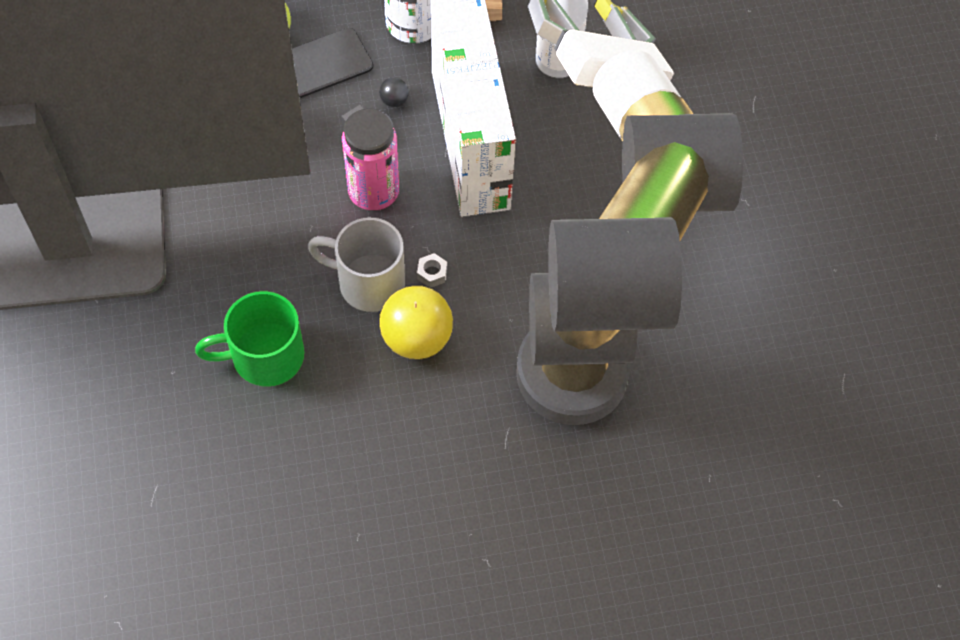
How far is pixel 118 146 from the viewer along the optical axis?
159.9 centimetres

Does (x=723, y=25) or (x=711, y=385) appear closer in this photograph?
(x=711, y=385)

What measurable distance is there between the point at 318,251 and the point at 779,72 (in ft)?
2.087

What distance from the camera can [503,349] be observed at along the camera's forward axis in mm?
1706

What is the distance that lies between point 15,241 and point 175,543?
0.425 metres

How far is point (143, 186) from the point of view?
1673 mm

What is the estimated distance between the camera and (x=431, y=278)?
1.727m

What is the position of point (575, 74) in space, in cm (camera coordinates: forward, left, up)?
(154.7, -9.9, 25.4)

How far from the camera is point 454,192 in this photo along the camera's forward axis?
5.909 feet

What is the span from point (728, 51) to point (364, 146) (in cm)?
52.5

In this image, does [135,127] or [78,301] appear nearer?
[135,127]

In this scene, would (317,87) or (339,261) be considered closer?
(339,261)

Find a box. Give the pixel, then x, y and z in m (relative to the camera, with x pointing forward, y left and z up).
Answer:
(472, 106), at (1.675, 0.008, 0.239)

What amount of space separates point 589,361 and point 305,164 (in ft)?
1.304

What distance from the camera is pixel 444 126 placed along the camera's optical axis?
71.89 inches

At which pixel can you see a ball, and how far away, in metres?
[393,92], 1.826 metres

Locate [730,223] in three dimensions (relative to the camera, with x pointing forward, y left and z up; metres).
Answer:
(1.788, -0.300, 0.116)

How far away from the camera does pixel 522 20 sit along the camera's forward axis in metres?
1.921

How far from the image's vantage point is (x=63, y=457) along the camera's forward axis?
1.637 metres
